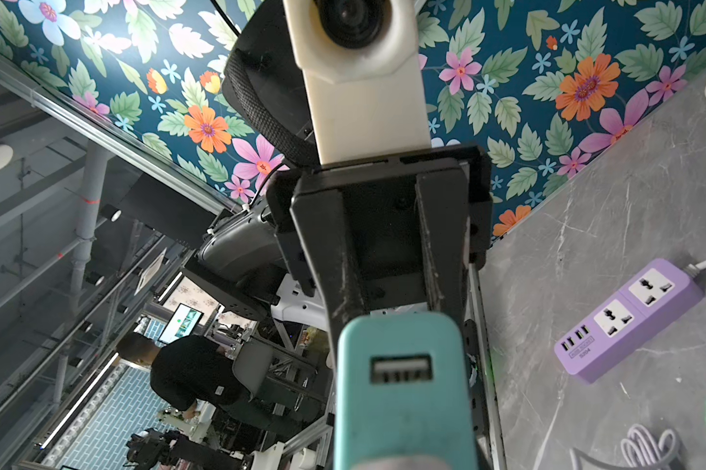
1. What's the left-right separation from the fingertips to the purple power strip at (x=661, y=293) in m? No need to be exact. Just the number. Positive means right.
0.28
2. How far past the fingertips, in the pointing direction, is the purple power strip in m? No need to be exact. Just the number.
0.24
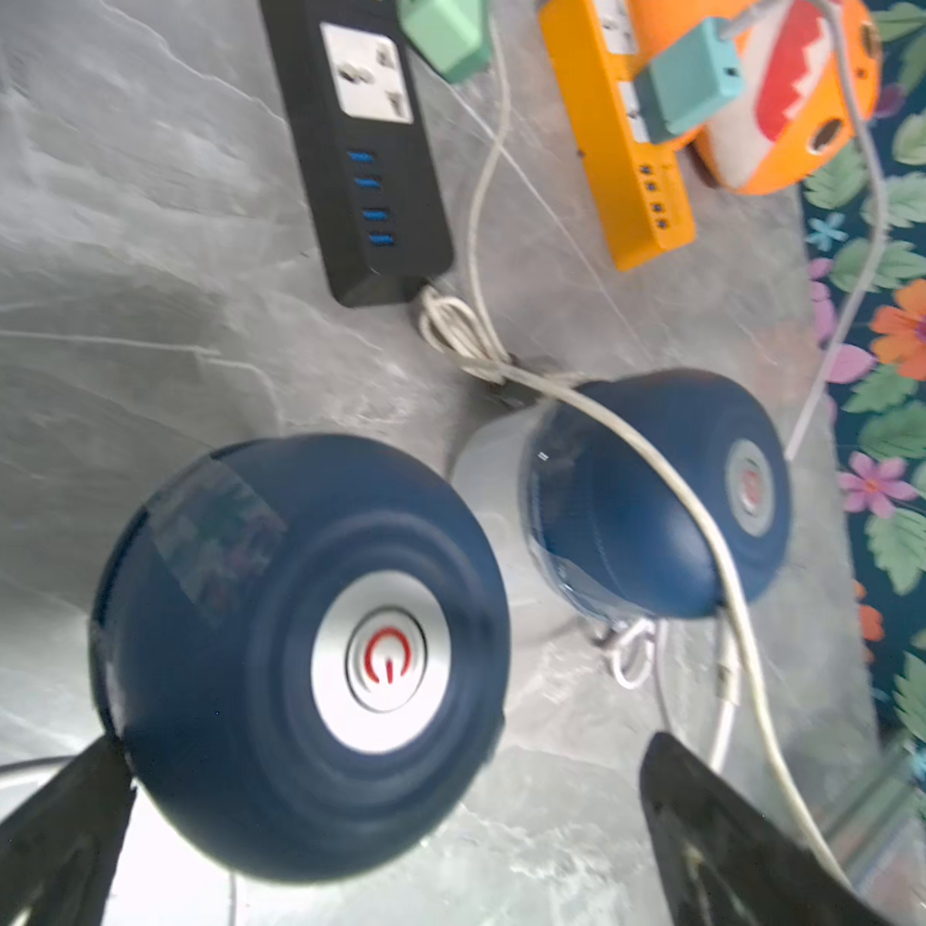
3. What's the left-right separation from the fingertips to the black power strip at (x=340, y=59) in m? No need to be exact. Just the number. Positive means right.
-0.02
4. How far past the fingertips, in the pointing direction, is the black power strip at (x=340, y=59) in m? No need to be exact. Just the number.
0.18
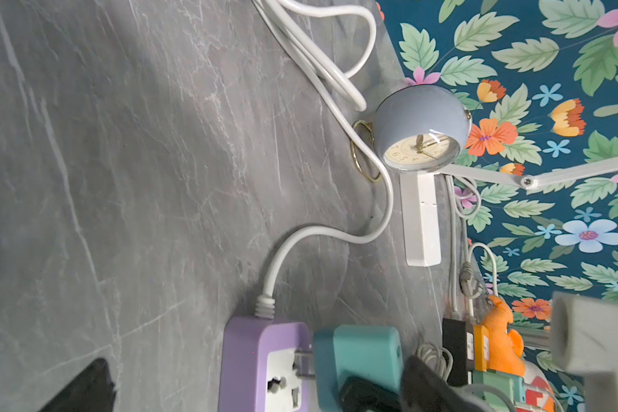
5. What's the left-right separation from the fingertips to the teal plug adapter in m? No need to be exact. Just the number. Positive means right.
0.05
6. How far past the fingertips, in the pointing direction, is the teal plug adapter in m? No need to be exact. Just the number.
0.06
